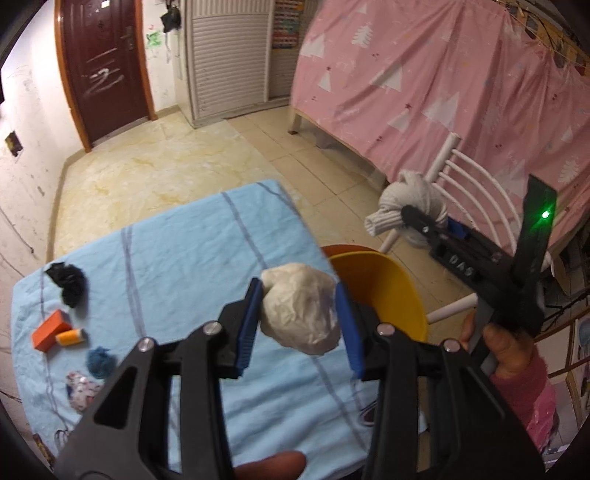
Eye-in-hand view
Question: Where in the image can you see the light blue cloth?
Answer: (177, 250)

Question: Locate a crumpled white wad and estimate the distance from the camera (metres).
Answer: (300, 309), 0.10 m

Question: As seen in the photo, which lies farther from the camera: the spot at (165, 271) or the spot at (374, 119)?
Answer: My answer is the spot at (374, 119).

